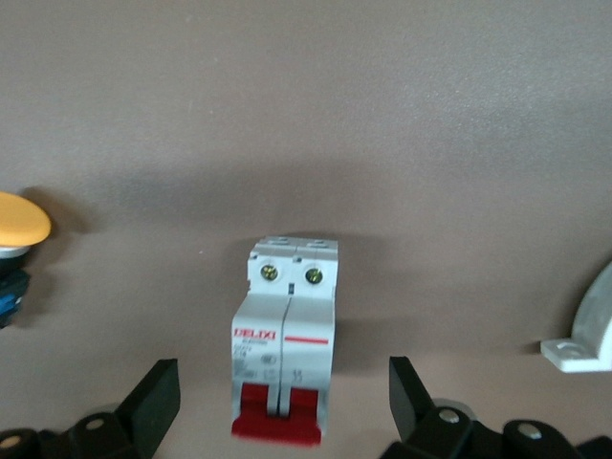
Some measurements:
How far from the camera would you say point (595, 269) is? Answer: ~17.7 centimeters
Depth to the circuit breaker near (285, 363), please. Answer: ~12.9 centimeters
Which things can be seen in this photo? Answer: A white circuit breaker with a red switch, part of a yellow-topped item, part of a curved white piece, and two black gripper fingers on a plain surface.
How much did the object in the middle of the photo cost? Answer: The photo can't tell us.
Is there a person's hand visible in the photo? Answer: No, there isn't.
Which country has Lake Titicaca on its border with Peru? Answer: Bolivia shares Lake Titicaca with Peru.
Please give distance of the circuit breaker near (285, 363) from point (331, 301). Answer: ~3.0 centimeters
closer to camera: point (342, 239) or point (331, 301)? Answer: Point (331, 301)
